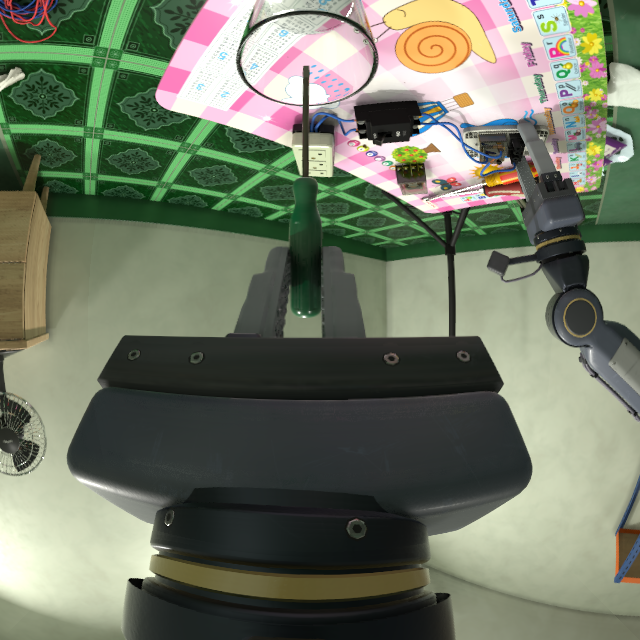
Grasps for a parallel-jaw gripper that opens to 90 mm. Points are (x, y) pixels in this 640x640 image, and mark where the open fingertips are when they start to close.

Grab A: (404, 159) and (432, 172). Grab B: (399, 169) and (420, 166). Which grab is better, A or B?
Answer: A

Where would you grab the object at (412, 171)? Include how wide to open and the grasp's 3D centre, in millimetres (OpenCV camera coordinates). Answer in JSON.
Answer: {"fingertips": [[386, 172], [434, 165]], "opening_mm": 76, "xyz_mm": [139, -233, 399]}

